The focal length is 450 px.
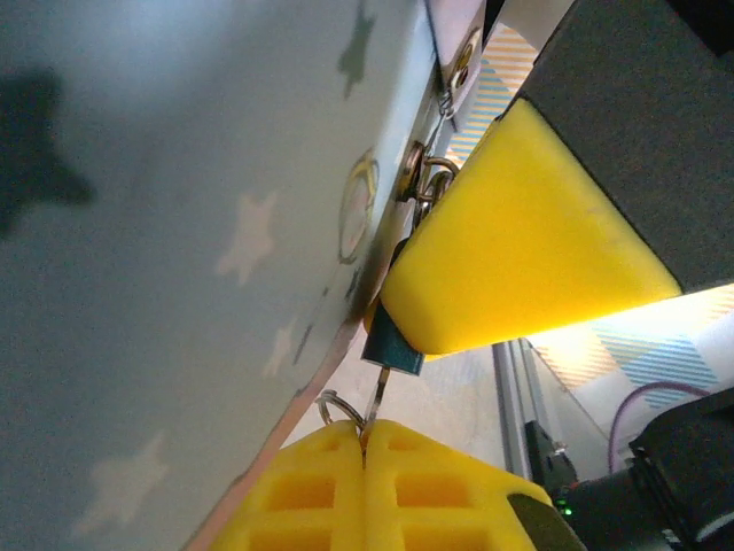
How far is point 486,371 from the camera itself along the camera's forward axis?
0.416 m

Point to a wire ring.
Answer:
(332,405)

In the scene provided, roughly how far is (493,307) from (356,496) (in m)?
0.034

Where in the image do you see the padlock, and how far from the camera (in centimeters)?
[393, 344], 8.0 centimeters

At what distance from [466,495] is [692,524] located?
0.286 m

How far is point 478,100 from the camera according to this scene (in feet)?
1.706

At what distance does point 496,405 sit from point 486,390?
0.56 inches

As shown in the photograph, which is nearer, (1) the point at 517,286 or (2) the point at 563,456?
(1) the point at 517,286

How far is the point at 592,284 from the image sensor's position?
62mm

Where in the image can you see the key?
(377,400)

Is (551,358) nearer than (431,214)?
No

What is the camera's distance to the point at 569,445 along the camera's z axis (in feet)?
1.561

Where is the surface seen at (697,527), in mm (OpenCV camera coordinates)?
(196, 145, 260)

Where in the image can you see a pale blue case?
(172, 287)

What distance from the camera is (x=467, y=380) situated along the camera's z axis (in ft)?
1.206

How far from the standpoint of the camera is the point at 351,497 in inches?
2.51

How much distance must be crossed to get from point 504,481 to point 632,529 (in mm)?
298

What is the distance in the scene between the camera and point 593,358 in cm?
61.4

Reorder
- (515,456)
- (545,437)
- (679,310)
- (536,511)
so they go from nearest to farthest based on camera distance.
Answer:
1. (536,511)
2. (515,456)
3. (545,437)
4. (679,310)

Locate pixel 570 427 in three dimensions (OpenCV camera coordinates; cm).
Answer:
(24.7, 17.7, 52.5)

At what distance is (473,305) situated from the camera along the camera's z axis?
69 millimetres
